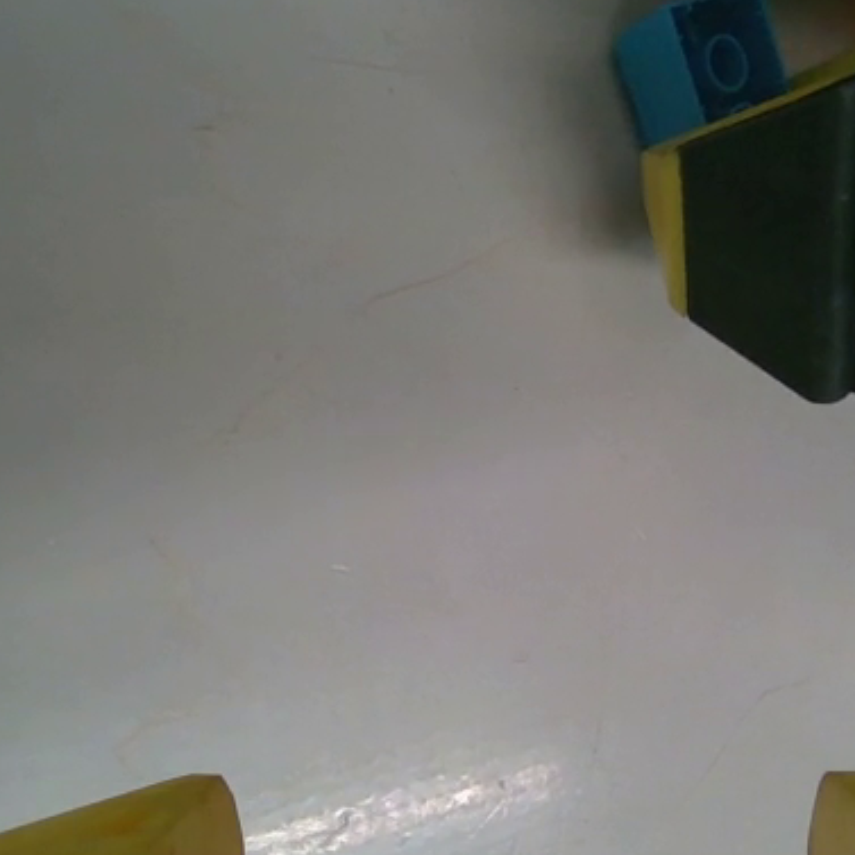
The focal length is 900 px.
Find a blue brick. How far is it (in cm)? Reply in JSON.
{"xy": [701, 60], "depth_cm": 20.7}
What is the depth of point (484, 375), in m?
0.20
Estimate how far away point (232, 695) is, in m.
0.18
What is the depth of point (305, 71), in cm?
17.8
